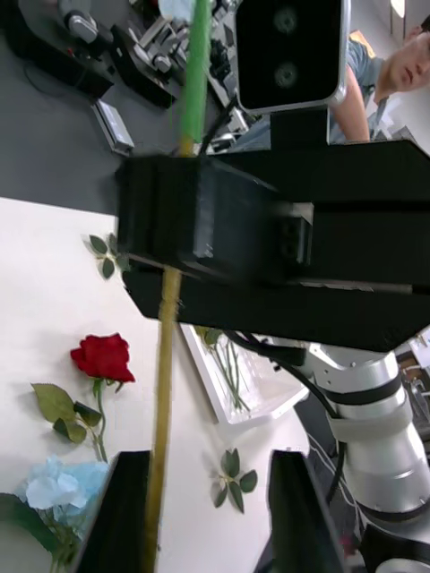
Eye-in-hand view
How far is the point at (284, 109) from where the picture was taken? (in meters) Close to 0.146 meters.
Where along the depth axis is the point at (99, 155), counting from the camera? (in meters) It's about 2.365 meters away.
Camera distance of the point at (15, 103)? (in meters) The point at (15, 103) sits about 1.913 meters away.
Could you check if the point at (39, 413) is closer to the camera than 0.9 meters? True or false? true
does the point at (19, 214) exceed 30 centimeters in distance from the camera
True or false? true
